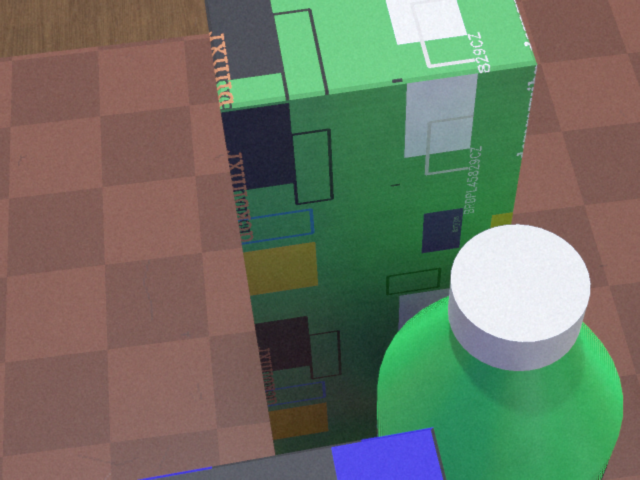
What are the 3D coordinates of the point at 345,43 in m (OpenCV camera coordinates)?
(0.006, -0.045, 0.279)

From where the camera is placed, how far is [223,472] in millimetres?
238

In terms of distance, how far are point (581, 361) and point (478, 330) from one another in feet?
0.120

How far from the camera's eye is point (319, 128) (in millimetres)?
281

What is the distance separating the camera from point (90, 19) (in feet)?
5.195

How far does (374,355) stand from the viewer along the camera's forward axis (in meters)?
0.375

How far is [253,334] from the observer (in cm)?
45.9

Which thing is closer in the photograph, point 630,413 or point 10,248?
point 630,413

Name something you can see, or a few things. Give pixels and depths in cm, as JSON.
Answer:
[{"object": "box", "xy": [361, 179], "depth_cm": 30.0}]

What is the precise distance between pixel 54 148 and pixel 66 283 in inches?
2.70

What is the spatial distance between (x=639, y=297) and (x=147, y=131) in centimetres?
21.3

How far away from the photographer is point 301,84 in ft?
0.895

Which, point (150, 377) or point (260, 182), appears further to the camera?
point (150, 377)

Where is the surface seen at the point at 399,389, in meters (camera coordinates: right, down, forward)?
(0.019, 0.037, 0.299)

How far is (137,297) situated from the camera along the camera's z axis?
47.0 cm

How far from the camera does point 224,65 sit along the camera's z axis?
10.90 inches

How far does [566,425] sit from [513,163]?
0.066 meters
